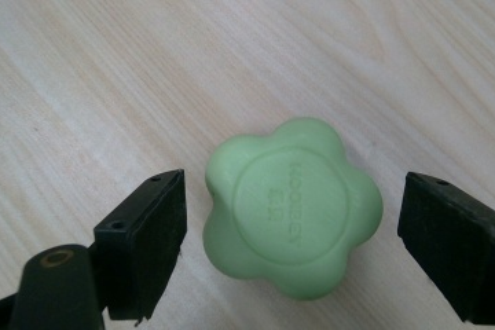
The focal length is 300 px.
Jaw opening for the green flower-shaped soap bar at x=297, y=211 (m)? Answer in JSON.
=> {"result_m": 0.058}
